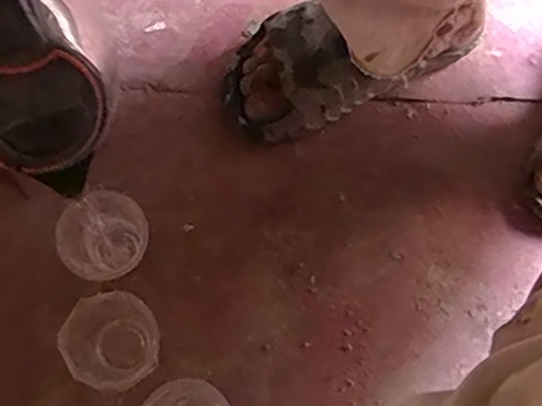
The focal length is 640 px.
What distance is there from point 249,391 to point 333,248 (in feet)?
0.504

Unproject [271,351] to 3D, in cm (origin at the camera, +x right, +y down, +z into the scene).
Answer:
(0.0, 13.4, 57.7)

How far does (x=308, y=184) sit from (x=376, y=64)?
0.172m

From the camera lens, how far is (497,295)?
1.971 feet

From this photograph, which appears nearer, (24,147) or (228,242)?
(24,147)

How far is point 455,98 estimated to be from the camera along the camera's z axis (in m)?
0.665

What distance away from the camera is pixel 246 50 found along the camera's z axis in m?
0.645

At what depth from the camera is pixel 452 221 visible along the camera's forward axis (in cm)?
62.8

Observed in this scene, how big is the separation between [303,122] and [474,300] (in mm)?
234

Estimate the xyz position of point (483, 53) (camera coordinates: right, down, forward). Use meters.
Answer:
(0.225, -0.158, 0.682)

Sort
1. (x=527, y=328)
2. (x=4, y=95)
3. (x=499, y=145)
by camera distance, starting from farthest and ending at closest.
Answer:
(x=499, y=145) → (x=4, y=95) → (x=527, y=328)

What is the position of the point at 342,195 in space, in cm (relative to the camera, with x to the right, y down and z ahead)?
(7.0, -0.7, 62.9)

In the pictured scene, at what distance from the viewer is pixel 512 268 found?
61.0 cm

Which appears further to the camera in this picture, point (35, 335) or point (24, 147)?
point (35, 335)

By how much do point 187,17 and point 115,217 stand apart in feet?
0.867

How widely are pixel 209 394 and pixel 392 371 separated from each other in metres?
0.183

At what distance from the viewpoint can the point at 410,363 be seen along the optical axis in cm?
58.1

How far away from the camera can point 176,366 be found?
0.562 metres

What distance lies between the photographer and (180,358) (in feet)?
1.856

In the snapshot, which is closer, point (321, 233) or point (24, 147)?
point (24, 147)

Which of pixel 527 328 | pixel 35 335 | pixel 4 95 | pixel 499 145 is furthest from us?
pixel 499 145

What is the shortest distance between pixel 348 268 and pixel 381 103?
178 millimetres

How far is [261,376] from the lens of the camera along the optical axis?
56.8cm
